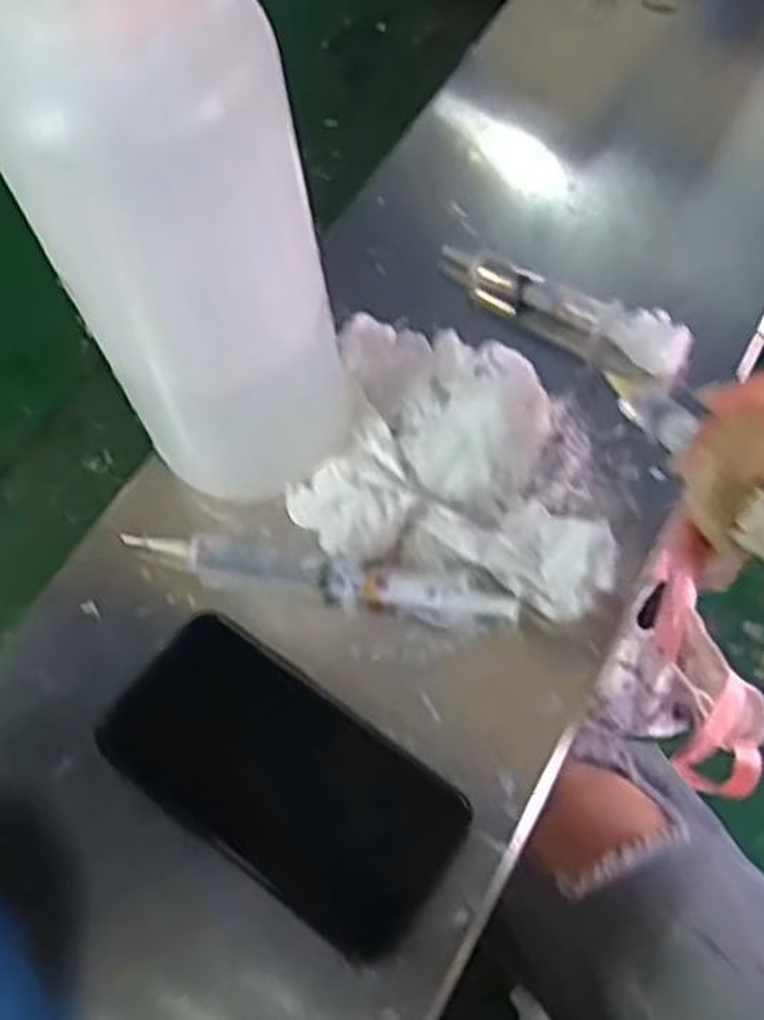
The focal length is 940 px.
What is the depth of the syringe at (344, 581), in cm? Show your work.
Edges: (118, 538), (519, 616)
Physical size parallel to the image plane ≈ 18.0 cm
Apparent size = √((519 − 118)² + (616 − 538)²) = 409 px
Distance from the camera = focal length × physical size ÷ apparent size = 940 × 18.0 ÷ 409 = 41.4 cm
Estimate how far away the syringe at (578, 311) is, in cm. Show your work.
Edges: (441, 270), (689, 358)
Physical size parallel to the image plane ≈ 13.5 cm
Apparent size = √((689 − 441)² + (358 − 270)²) = 263 px
Distance from the camera = focal length × physical size ÷ apparent size = 940 × 13.5 ÷ 263 = 48.3 cm
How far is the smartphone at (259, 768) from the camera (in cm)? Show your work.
Edges: (141, 672), (429, 895)
Physical size parallel to the image plane ≈ 14.5 cm
Apparent size = √((429 − 141)² + (895 − 672)²) = 364 px
Distance from the camera = focal length × physical size ÷ apparent size = 940 × 14.5 ÷ 364 = 37.4 cm
